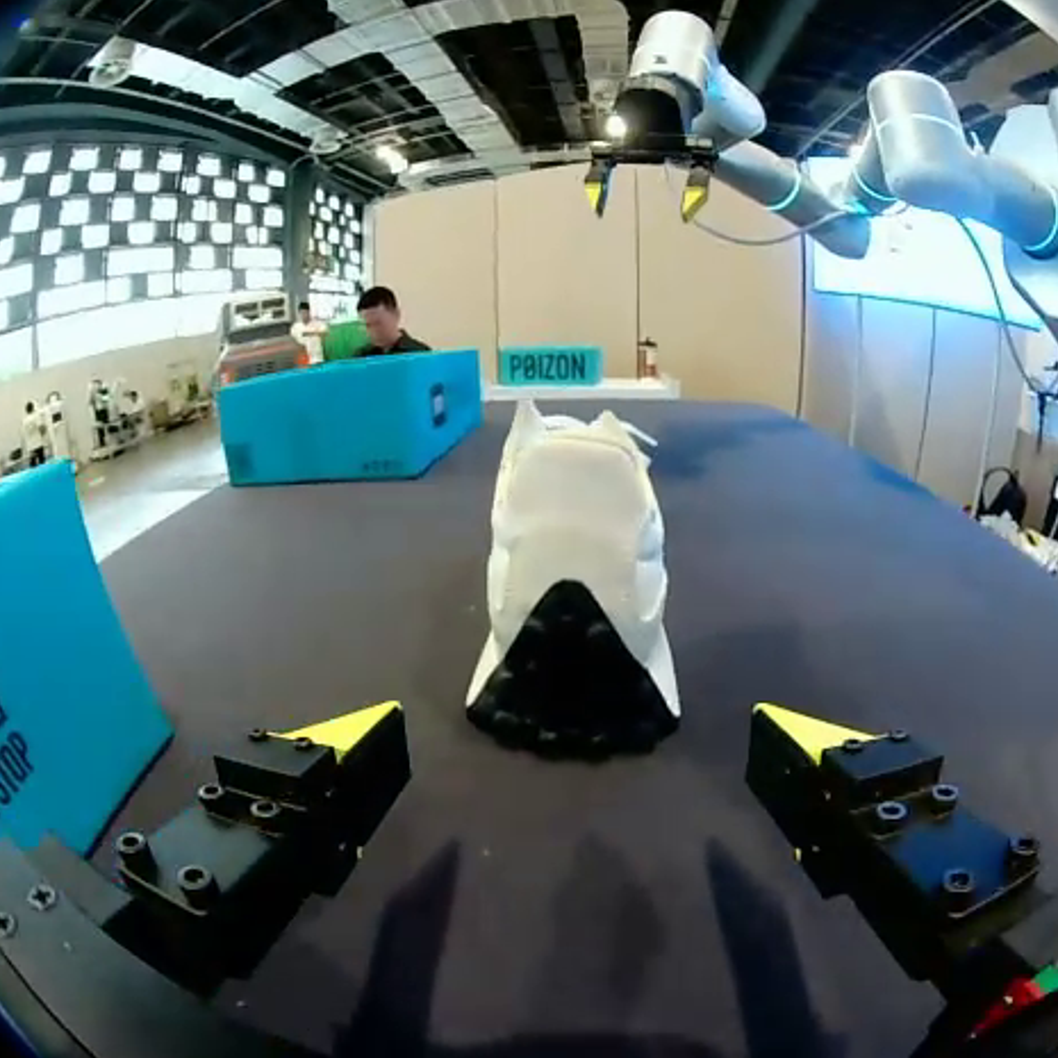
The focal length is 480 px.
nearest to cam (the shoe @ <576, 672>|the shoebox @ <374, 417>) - The shoe
